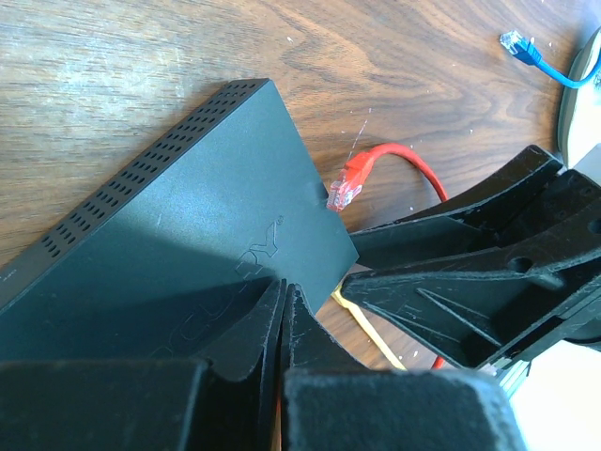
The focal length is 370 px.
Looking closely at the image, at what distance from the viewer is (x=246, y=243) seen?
0.134 m

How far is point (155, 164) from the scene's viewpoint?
11.3 centimetres

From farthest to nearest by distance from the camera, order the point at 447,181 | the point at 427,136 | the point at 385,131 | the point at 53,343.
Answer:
the point at 447,181
the point at 427,136
the point at 385,131
the point at 53,343

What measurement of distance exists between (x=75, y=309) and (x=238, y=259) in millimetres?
53

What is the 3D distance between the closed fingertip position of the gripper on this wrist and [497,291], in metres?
0.101

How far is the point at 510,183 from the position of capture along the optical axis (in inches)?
7.44

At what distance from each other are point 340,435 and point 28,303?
9.6cm

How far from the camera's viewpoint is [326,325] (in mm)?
223

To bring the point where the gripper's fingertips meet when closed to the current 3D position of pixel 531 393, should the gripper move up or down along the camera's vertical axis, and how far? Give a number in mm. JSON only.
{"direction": "down", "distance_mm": 295}

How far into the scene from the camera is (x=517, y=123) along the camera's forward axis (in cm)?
36.8

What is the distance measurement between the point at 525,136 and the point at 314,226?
1.133 ft

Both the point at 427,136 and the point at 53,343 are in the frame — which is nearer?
the point at 53,343

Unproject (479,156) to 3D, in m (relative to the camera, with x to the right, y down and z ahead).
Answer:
(0.153, -0.064, 0.322)

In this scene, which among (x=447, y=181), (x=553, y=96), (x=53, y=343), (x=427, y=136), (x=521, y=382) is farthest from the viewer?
(x=521, y=382)

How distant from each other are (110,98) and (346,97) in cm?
11.4

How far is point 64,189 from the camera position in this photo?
112 millimetres

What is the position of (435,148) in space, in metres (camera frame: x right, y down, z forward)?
(0.093, -0.058, 0.264)

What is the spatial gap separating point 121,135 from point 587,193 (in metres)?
0.199

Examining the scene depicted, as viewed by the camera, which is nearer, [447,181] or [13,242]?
[13,242]

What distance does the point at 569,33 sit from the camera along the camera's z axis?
414 mm

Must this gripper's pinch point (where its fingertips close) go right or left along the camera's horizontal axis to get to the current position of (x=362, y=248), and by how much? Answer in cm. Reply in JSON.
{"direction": "right", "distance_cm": 4.0}

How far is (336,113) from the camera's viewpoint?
0.187 meters

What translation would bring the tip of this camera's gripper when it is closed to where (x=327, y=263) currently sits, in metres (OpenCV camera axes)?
(0.018, -0.008, 0.021)

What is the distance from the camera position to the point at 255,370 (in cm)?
6.8

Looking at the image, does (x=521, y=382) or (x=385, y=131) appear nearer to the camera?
(x=385, y=131)

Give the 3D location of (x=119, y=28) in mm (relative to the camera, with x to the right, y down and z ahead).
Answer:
(-58, -62, 113)

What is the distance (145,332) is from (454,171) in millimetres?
260
